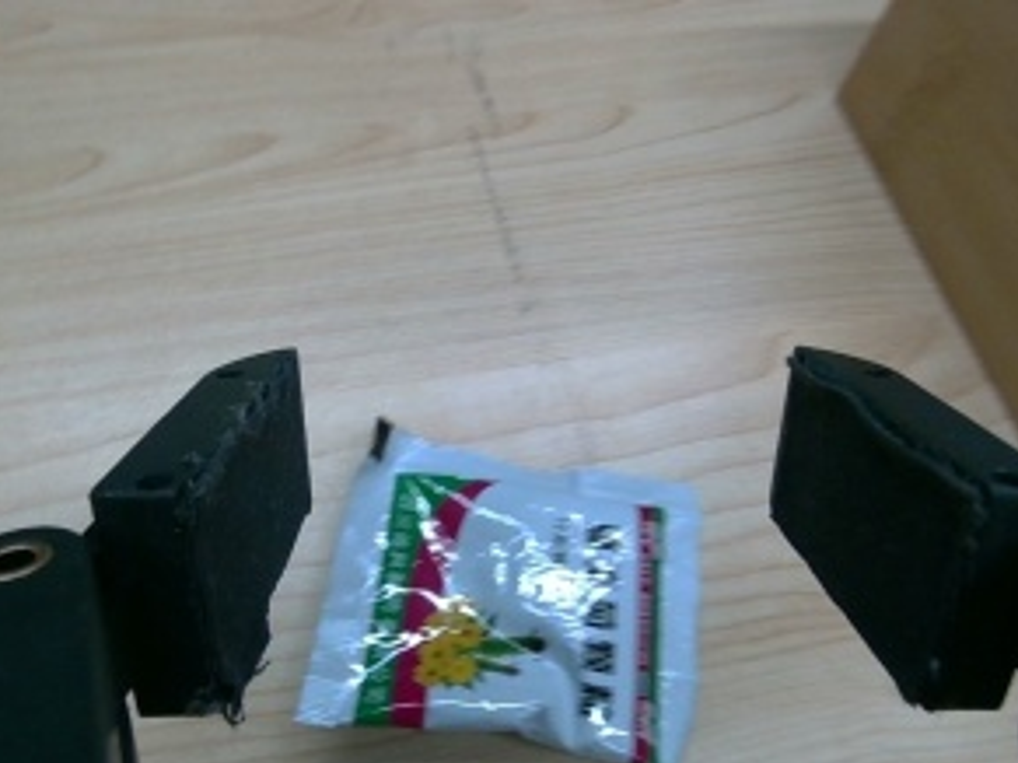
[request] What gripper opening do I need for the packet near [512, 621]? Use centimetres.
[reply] ~7.9 centimetres
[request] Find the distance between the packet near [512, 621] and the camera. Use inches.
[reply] ~6.2 inches
